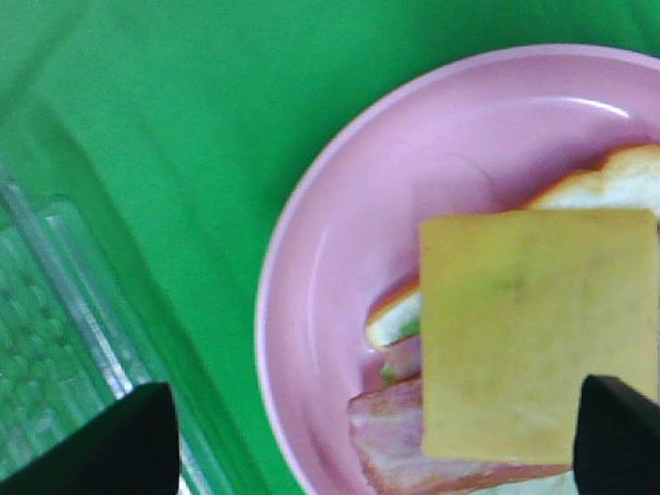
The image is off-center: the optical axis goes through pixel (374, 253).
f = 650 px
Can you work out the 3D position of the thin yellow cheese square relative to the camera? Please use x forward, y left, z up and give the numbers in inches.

[8.8, -2.2, -0.6]

